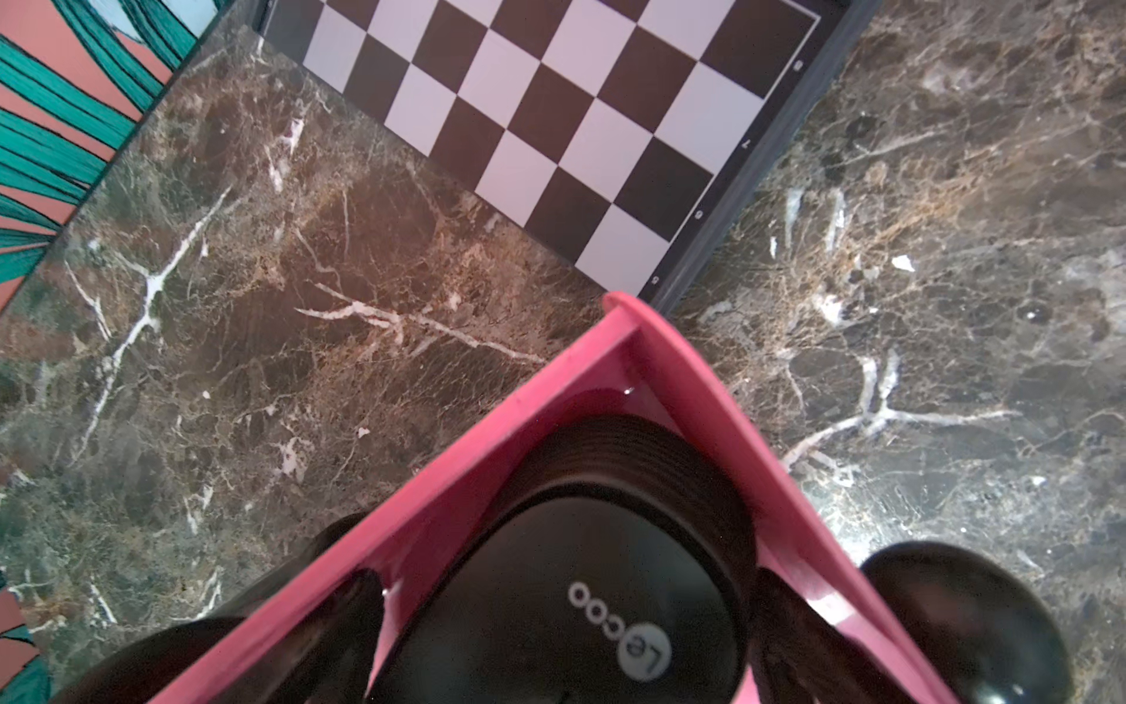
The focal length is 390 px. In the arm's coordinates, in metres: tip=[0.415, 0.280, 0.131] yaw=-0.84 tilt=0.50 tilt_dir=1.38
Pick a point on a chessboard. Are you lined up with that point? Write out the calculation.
Chessboard: at (596, 111)
Spot straight below the gripper: (559, 587)
Error right in the picture ≈ -0.009 m, after correcting for the viewing angle (in raw pixels, the point is right of the landing spot)
Error up in the picture ≈ 0.138 m
Picture right, in the arm's axes = (cos(yaw), sin(yaw)) = (cos(-0.84), sin(-0.84)) = (0.667, -0.745)
Picture up, in the arm's axes = (-sin(yaw), cos(yaw)) = (0.745, 0.667)
Move = error right × picture right + error up × picture up = -0.009 × (0.667, -0.745) + 0.138 × (0.745, 0.667) = (0.097, 0.099) m
Goal = tip + move = (0.415, 0.280) + (0.097, 0.099) = (0.512, 0.379) m
Distance to move = √(0.097² + 0.099²) = 0.139 m
Lined up (within 0.02 m)? 0.139 ≥ 0.02, so no
